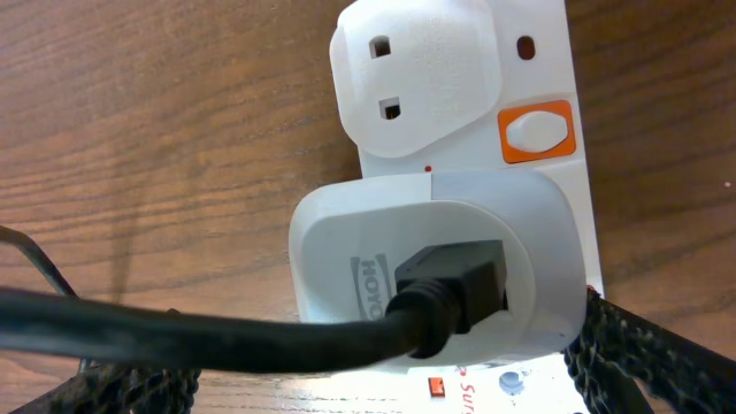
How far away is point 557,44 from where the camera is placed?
0.338ft

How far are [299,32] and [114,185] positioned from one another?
4.63 inches

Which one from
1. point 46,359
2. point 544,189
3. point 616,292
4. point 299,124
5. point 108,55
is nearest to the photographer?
point 544,189

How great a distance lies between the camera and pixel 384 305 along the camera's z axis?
86 mm

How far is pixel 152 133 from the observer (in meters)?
0.17

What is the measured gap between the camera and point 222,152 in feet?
0.53

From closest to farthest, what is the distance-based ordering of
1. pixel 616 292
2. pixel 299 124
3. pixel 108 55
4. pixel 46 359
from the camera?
1. pixel 616 292
2. pixel 299 124
3. pixel 108 55
4. pixel 46 359

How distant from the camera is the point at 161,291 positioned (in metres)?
0.18

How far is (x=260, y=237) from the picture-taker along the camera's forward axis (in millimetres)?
162

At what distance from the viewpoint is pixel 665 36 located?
11.6 cm

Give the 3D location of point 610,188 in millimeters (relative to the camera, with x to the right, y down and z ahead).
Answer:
(81, -6, 122)

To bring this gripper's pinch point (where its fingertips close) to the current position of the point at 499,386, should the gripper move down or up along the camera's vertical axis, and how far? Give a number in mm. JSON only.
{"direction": "down", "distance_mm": 21}

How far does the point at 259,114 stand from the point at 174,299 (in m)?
0.10

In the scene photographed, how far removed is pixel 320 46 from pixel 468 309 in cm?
12.7

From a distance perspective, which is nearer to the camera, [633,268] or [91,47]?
[633,268]

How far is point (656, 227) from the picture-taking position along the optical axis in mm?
121

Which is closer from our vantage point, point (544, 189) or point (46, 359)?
point (544, 189)

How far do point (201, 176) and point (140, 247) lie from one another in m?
0.05

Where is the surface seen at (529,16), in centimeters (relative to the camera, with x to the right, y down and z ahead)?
(4.6, -5.3, 10.3)

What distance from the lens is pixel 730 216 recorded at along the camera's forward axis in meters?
0.12

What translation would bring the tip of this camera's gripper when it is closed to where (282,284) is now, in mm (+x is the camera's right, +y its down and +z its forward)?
(-35, -1, 66)

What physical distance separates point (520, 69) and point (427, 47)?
2.7cm

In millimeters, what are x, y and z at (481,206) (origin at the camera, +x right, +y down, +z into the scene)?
(25, 0, 79)

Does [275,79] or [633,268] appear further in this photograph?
[275,79]

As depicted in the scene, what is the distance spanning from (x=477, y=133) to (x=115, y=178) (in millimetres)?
171

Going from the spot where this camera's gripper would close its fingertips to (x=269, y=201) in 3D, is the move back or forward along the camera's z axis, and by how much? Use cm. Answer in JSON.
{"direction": "forward", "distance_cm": 6.4}

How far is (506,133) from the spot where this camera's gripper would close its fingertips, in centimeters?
6.9
